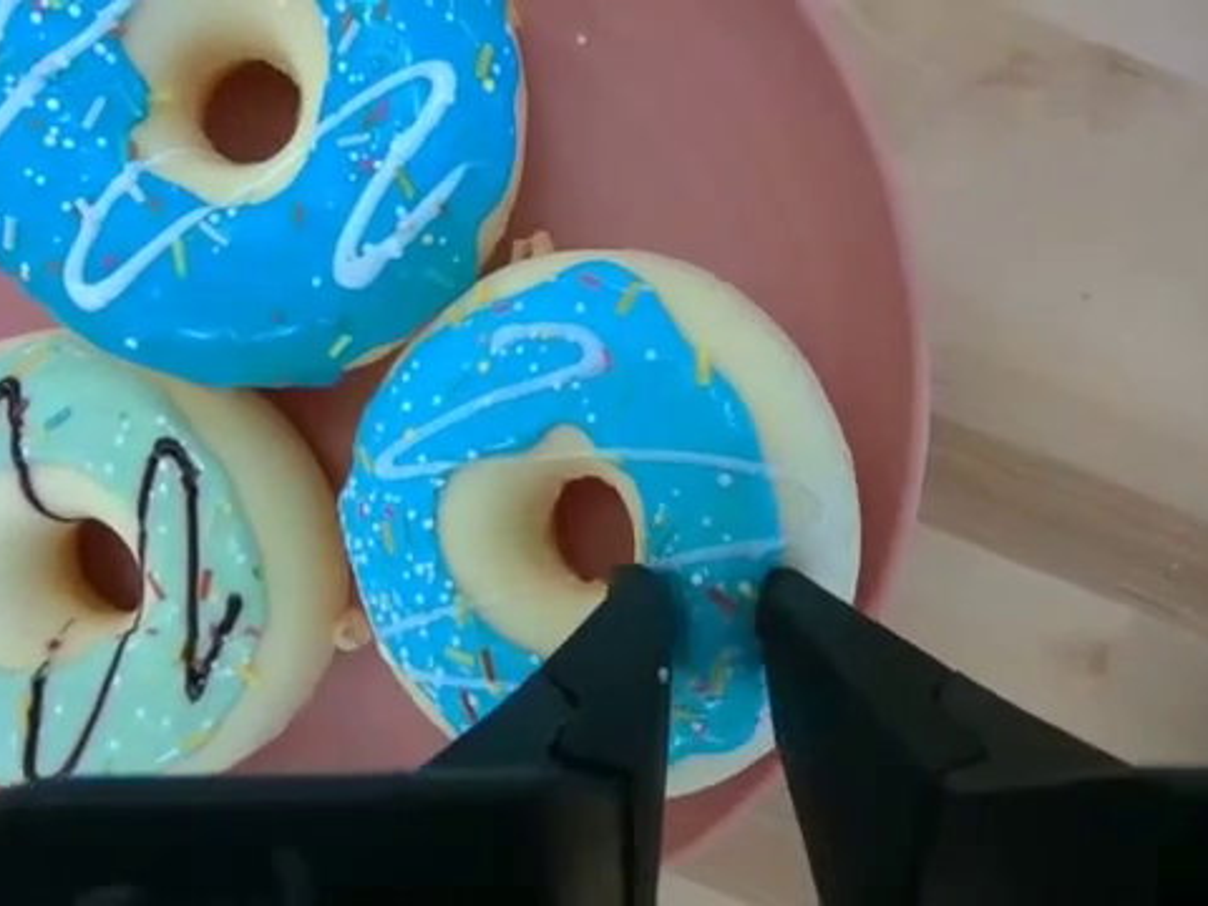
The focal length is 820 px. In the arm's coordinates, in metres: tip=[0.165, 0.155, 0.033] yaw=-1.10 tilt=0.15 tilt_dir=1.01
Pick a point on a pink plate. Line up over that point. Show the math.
Pink plate: pixel (821, 278)
Going straight down, the gripper lands at: (715, 596)
Error right in the picture ≈ 0.017 m
Error up in the picture ≈ 0.042 m
Picture right, in the arm's axes = (cos(yaw), sin(yaw)) = (cos(-1.10), sin(-1.10)) = (0.454, -0.891)
Picture up, in the arm's axes = (-sin(yaw), cos(yaw)) = (0.891, 0.454)
Move = error right * picture right + error up * picture up = 0.017 * (0.454, -0.891) + 0.042 * (0.891, 0.454) = (0.045, 0.004) m
Goal = tip + move = (0.165, 0.155) + (0.045, 0.004) = (0.210, 0.159) m
Length of the move = sqrt(0.045^2 + 0.004^2) = 0.045 m
Already lined up (within 0.02 m)? 0.045 >= 0.02, so no
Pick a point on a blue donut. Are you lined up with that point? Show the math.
Blue donut: pixel (582, 514)
Going straight down, the gripper lands at: (715, 596)
Error right in the picture ≈ -0.021 m
Error up in the picture ≈ 0.006 m
Picture right, in the arm's axes = (cos(yaw), sin(yaw)) = (cos(-1.10), sin(-1.10)) = (0.454, -0.891)
Picture up, in the arm's axes = (-sin(yaw), cos(yaw)) = (0.891, 0.454)
Move = error right * picture right + error up * picture up = -0.021 * (0.454, -0.891) + 0.006 * (0.891, 0.454) = (-0.004, 0.021) m
Goal = tip + move = (0.165, 0.155) + (-0.004, 0.021) = (0.161, 0.176) m
Length of the move = sqrt((-0.004)^2 + 0.021^2) = 0.021 m
Lined up (within 0.02 m)? 0.021 >= 0.02, so no
